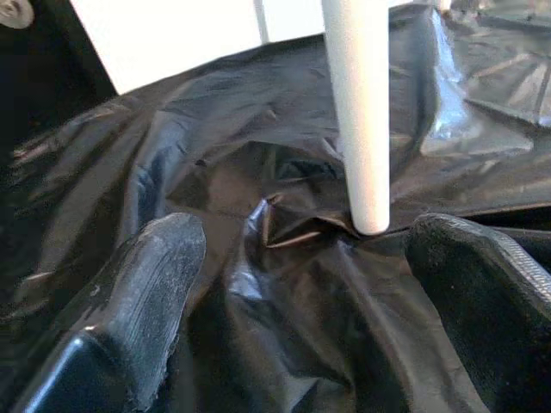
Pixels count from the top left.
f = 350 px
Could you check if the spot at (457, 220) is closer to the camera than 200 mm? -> yes
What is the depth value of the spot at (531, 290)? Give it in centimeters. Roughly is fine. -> It's roughly 6 cm from the lens.
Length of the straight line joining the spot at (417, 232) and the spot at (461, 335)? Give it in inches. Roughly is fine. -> It comes to 1 in.
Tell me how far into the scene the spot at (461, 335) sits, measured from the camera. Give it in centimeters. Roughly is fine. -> 8 cm.
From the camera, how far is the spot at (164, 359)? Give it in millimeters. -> I'd say 75 mm.
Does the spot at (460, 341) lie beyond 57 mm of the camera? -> yes
